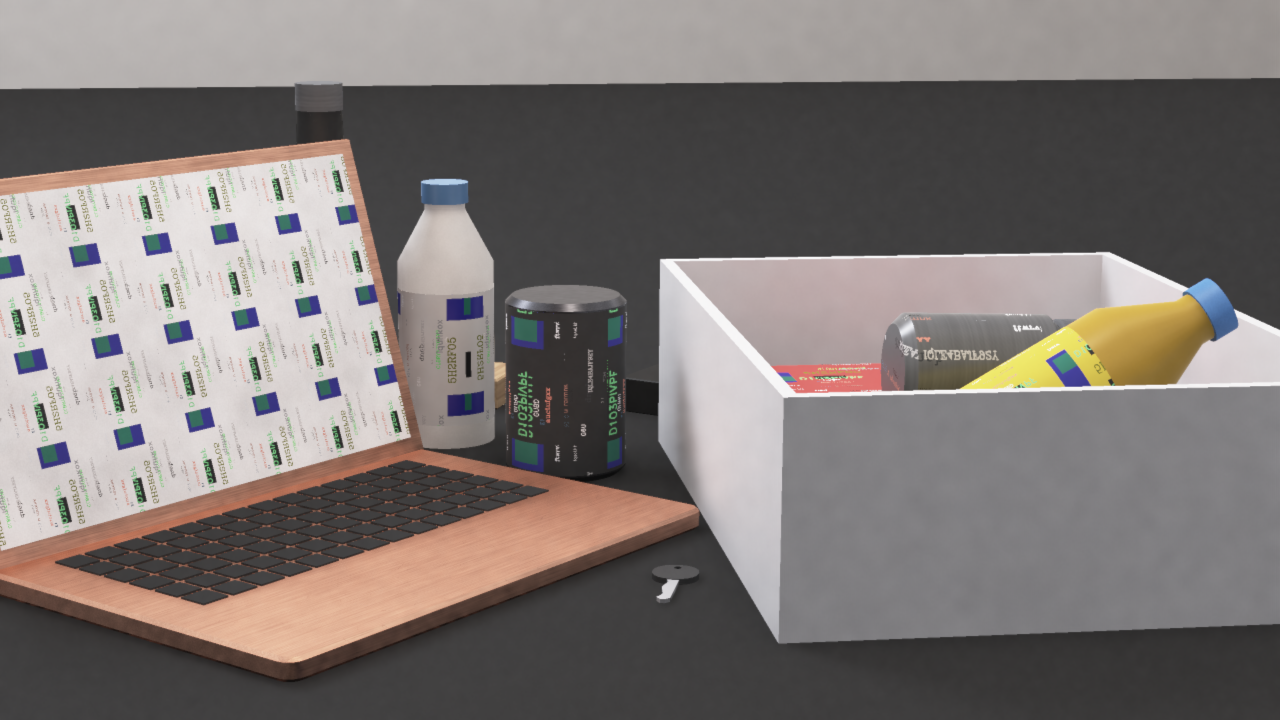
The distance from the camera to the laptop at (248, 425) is 1.24 m.
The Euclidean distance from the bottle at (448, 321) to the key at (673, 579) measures 0.32 m.
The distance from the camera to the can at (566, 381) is 1.30 m.
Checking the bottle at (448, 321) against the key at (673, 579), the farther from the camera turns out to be the bottle.
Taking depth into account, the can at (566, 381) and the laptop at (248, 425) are 0.19 m apart.
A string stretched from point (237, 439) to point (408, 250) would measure 0.21 m.
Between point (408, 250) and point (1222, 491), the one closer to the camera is point (1222, 491).
